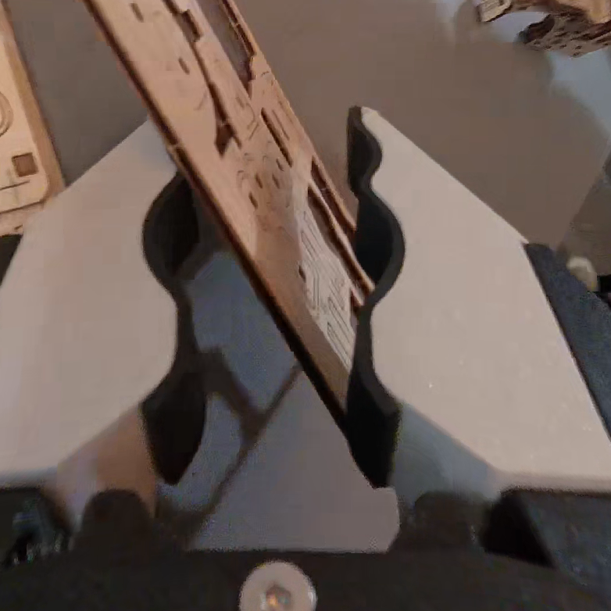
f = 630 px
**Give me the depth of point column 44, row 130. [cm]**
13.1 centimetres

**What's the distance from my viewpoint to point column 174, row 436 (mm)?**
77 millimetres

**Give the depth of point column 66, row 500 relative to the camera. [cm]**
6.8 centimetres

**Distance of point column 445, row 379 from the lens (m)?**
0.077 metres

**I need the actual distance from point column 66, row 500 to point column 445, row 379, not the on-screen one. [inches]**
1.7 inches

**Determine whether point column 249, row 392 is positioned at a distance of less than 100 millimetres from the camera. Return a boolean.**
false

